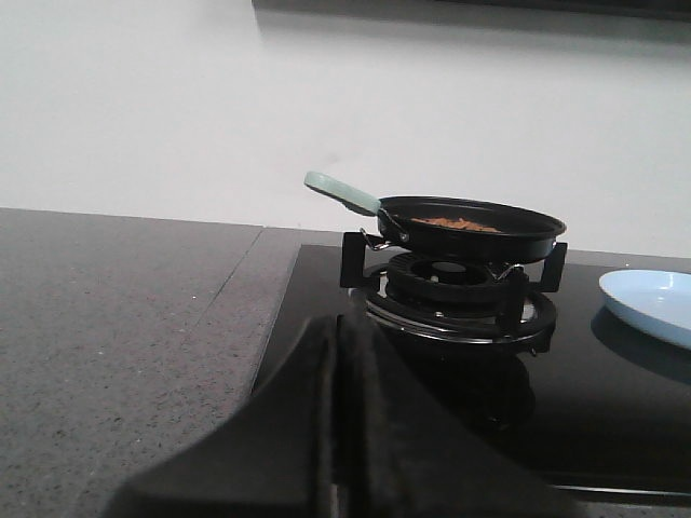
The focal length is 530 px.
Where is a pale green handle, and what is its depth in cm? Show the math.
Location: (361, 202)
Endpoints: (304, 177), (378, 209)
Span in the image = sqrt((378 - 304)^2 + (209 - 177)^2) = 81 px
Physical span ≈ 6.0 cm
Depth = focal length * physical span / span in the image = 530 * 6.0 / 81 = 39.3 cm
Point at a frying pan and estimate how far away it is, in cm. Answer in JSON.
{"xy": [524, 240], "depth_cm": 39.2}
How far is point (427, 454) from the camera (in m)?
0.066
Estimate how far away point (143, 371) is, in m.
0.344
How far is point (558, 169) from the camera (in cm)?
73.2
